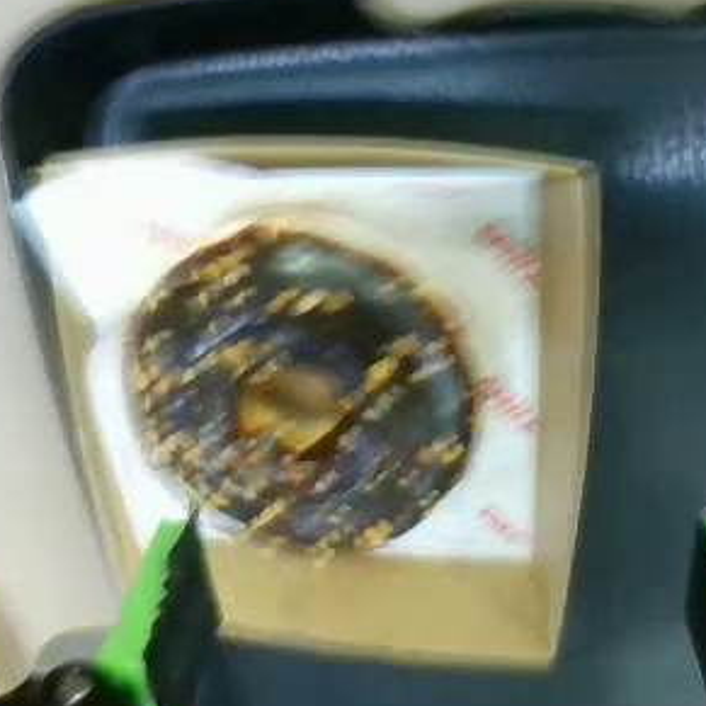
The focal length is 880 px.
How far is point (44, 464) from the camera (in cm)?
27.9
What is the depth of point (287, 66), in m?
0.21
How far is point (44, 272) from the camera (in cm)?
22.7
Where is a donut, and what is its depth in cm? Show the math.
Location: (299, 384)
Edge pixels: (154, 287), (446, 491)
Apparent size = sqrt((446 - 154)^2 + (491 - 287)^2) = 356 px
True size: about 8.9 cm
Depth = focal length * true size / apparent size = 880 * 8.9 / 356 = 22.0 cm
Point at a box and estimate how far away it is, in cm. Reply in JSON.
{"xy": [369, 605], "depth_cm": 25.0}
